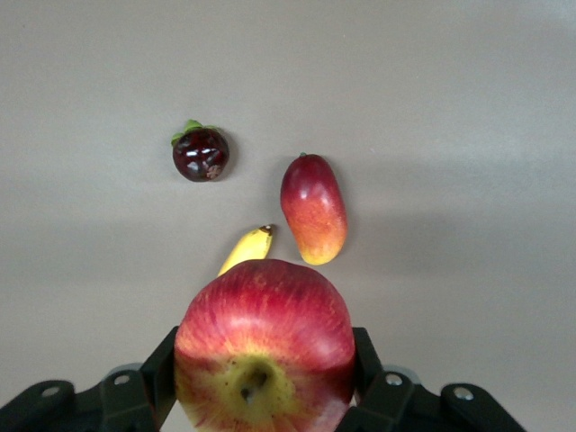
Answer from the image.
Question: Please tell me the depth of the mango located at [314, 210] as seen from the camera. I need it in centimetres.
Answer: 36.3

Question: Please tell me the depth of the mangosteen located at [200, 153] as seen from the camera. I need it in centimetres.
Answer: 36.4

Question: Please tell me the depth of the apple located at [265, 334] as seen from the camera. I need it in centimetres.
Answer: 12.0

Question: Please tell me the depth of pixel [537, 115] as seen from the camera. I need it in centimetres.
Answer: 39.9

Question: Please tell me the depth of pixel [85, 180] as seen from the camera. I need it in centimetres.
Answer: 42.2

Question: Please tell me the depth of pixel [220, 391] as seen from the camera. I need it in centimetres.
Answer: 12.2

